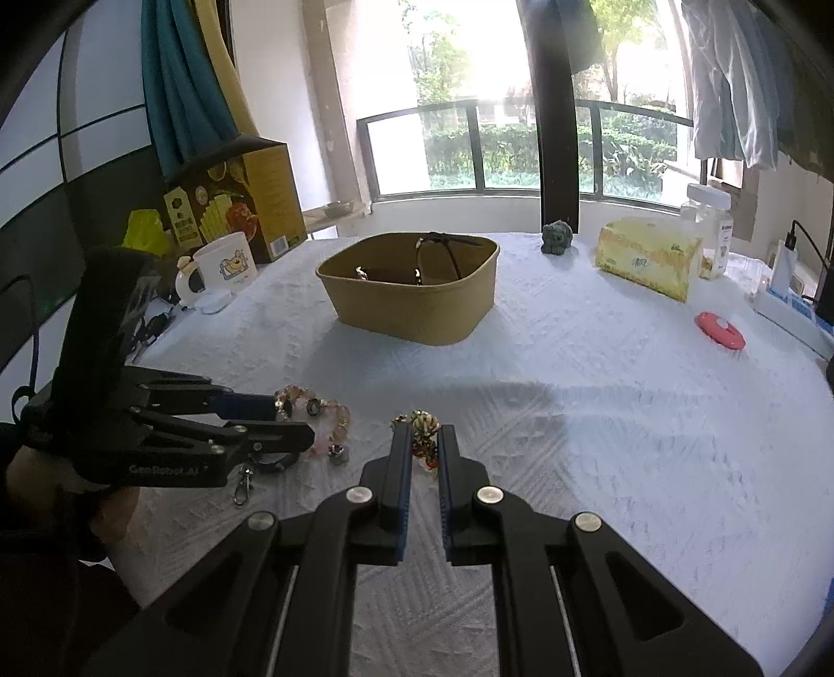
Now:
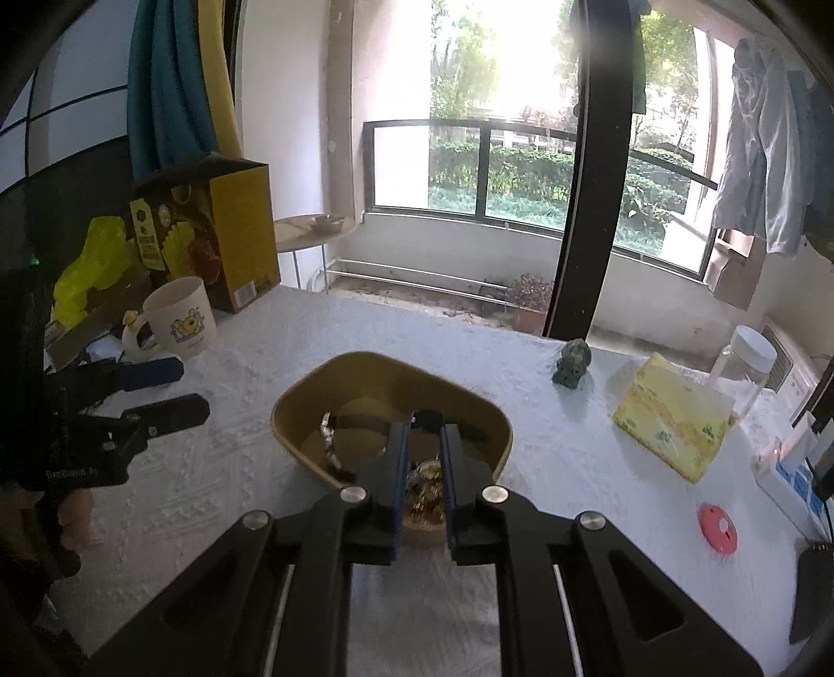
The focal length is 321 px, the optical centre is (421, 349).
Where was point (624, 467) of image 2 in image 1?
[613, 291]
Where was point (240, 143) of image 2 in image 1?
[258, 132]
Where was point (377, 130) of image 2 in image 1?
[370, 126]
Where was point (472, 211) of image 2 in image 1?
[473, 187]
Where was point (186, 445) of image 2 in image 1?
[238, 335]
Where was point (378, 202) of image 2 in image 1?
[383, 192]
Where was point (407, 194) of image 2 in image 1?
[410, 181]
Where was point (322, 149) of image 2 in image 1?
[322, 149]
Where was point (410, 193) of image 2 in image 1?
[412, 180]
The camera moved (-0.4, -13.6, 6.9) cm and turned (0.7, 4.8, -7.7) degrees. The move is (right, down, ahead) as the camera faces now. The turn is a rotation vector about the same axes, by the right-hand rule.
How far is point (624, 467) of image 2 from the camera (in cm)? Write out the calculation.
Match in image 1: (613, 291)
Lens distortion: too large to triangulate
Depth ≈ 23.0 cm
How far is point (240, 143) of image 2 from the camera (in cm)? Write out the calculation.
Match in image 1: (258, 132)
Lens distortion: too large to triangulate
Depth ≈ 40.4 cm
